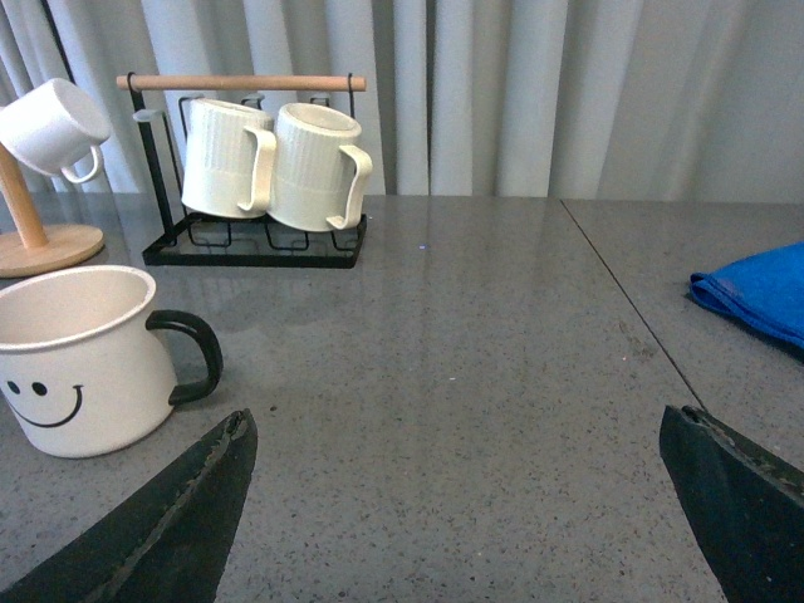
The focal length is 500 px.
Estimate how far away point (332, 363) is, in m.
0.384
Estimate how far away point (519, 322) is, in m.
0.436
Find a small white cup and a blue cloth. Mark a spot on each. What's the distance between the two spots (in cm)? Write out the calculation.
Small white cup: pixel (52, 126), depth: about 47.2 cm
Blue cloth: pixel (759, 289), depth: about 43.6 cm
Gap across the image: about 66.7 cm
Depth gap = 47.2 - 43.6 = 3.6 cm
Straight-line distance = sqrt(gap across the image^2 + depth gap^2) = sqrt(66.7^2 + 3.6^2) = 66.8 cm
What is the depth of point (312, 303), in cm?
46.5
